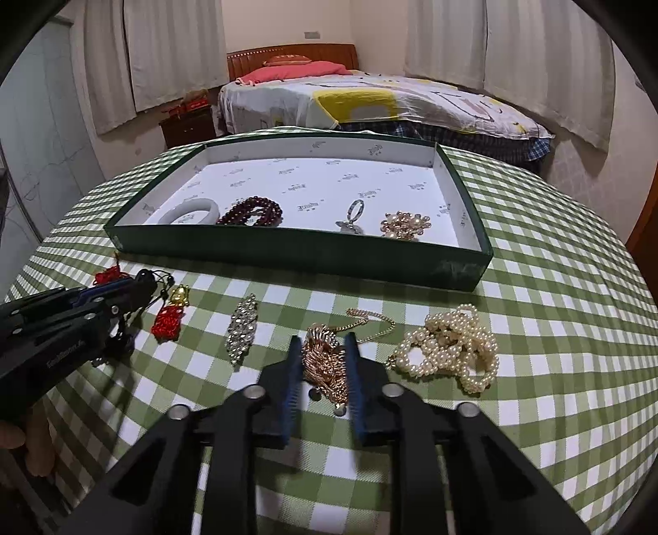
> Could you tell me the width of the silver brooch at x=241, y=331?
I'd estimate 0.015 meters.
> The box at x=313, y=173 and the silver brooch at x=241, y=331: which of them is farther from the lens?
the box
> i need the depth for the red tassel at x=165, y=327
0.133 meters.
